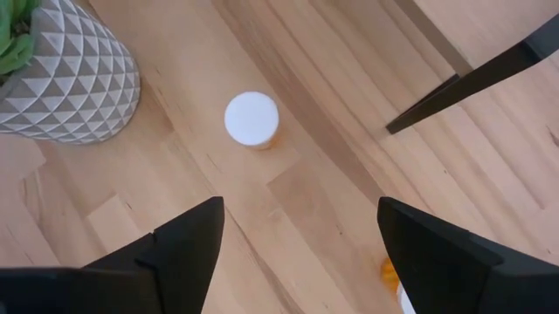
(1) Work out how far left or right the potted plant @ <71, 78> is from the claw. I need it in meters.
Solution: left 0.170
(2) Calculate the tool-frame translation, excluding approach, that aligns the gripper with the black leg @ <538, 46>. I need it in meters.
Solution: right 0.093, up 0.058
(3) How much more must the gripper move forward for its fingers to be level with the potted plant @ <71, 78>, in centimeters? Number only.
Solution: 12.9
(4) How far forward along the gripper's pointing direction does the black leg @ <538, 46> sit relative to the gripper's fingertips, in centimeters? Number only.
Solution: 2.5
